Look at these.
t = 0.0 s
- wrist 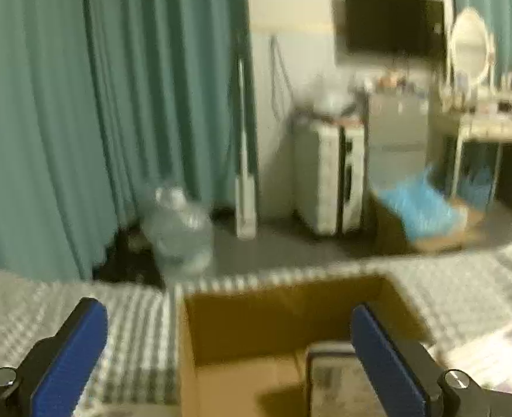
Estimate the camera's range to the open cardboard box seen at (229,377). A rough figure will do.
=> roughly 358 mm
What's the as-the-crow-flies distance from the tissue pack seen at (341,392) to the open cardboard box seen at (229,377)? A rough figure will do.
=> roughly 130 mm
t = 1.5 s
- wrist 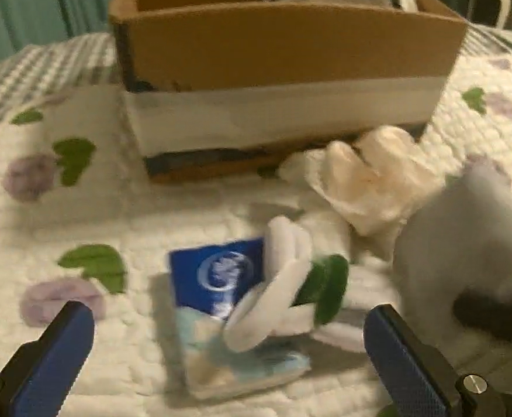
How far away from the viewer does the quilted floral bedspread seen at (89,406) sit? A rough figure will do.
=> roughly 128 mm
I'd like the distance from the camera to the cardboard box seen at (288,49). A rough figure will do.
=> roughly 165 mm
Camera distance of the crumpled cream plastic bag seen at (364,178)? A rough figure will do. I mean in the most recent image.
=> roughly 172 mm
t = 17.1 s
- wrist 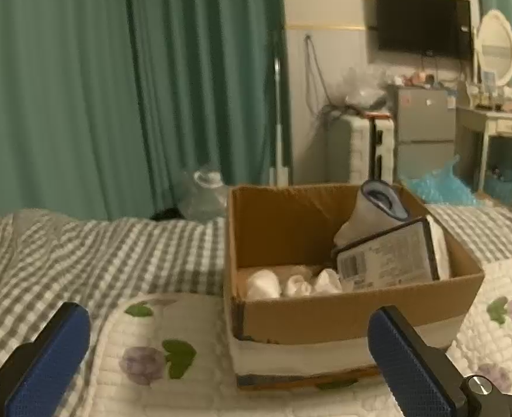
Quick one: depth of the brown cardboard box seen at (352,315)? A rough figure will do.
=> roughly 244 mm
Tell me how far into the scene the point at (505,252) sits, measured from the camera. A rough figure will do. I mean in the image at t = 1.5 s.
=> roughly 122 mm
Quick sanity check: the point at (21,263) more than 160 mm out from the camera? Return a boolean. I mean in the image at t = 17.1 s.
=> true
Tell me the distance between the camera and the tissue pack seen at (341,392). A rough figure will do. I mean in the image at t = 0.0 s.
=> roughly 280 mm
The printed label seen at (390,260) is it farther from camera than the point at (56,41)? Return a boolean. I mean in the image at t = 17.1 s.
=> false
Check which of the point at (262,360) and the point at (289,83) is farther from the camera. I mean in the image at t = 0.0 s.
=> the point at (289,83)
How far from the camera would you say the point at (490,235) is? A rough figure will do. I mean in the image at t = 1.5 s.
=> roughly 129 mm
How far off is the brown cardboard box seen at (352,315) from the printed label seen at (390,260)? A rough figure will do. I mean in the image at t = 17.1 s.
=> roughly 91 mm
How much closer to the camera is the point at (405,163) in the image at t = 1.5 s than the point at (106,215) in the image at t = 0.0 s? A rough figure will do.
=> 1694 mm
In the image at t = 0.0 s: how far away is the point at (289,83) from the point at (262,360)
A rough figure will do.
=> roughly 1834 mm
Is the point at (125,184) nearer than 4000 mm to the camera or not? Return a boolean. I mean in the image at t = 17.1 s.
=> true
